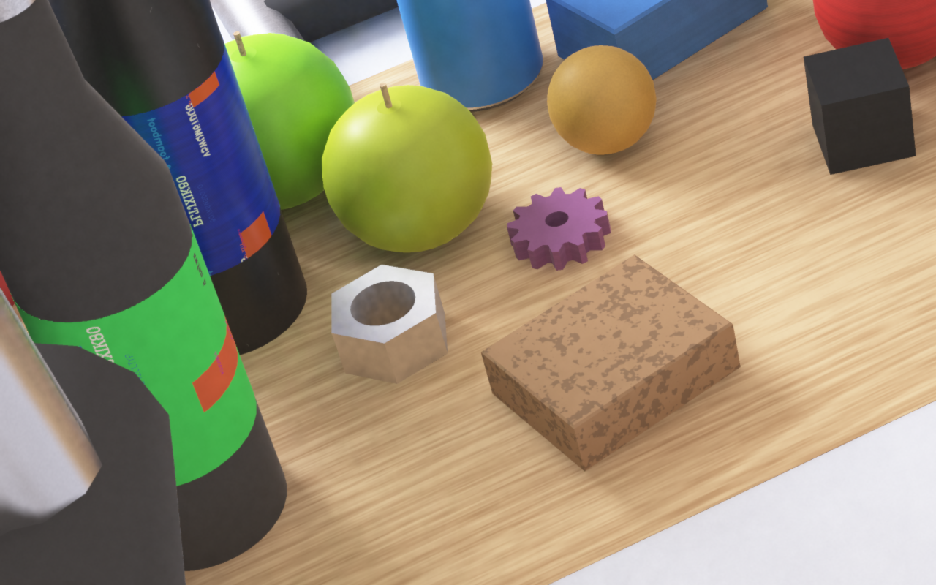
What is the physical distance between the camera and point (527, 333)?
75.9cm

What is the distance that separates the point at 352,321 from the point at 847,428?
0.599 feet

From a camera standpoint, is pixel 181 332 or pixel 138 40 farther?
pixel 138 40

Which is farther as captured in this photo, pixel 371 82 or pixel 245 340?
pixel 371 82

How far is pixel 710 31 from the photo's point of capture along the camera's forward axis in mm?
900

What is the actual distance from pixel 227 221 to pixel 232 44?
0.350 ft

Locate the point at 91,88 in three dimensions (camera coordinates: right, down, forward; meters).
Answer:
(-0.113, -0.061, 0.650)

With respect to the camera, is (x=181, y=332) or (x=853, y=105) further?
(x=853, y=105)

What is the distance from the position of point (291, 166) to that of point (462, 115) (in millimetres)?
73

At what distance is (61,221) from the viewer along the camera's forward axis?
2.112 feet

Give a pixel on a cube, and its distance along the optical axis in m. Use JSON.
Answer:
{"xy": [860, 106], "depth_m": 0.805}

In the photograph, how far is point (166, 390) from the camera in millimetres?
686

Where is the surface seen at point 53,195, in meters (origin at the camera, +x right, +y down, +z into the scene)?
(-0.122, -0.029, 0.641)

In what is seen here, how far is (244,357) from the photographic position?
2.674ft

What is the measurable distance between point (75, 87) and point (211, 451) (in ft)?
0.447

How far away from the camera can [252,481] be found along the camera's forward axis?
0.728 metres

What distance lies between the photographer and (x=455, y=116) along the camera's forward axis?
0.814m

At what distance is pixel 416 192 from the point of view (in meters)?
0.802

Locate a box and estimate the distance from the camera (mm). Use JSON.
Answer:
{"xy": [610, 360], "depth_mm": 739}
